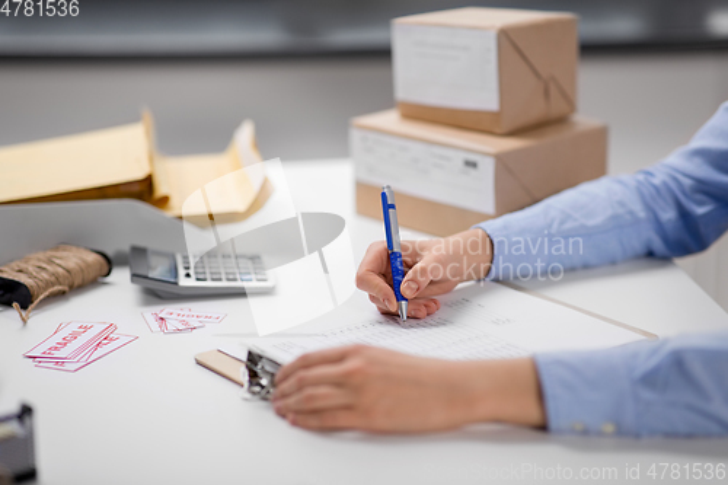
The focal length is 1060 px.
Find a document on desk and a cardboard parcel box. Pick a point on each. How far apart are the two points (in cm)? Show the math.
Document on desk: at (466, 329), depth ≈ 90.5 cm
Cardboard parcel box: at (469, 168), depth ≈ 113.7 cm
Gap across the image ≈ 15.6 cm
Depth gap = 113.7 - 90.5 = 23.2 cm
Total distance = sqrt(gap across the image^2 + depth gap^2) = sqrt(15.6^2 + 23.2^2) = 28.0 cm
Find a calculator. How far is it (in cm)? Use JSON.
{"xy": [198, 273], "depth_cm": 102.5}
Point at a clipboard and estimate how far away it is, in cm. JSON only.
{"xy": [265, 369], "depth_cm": 83.6}
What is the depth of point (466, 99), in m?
1.177
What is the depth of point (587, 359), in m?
0.794
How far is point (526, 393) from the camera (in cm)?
78.4
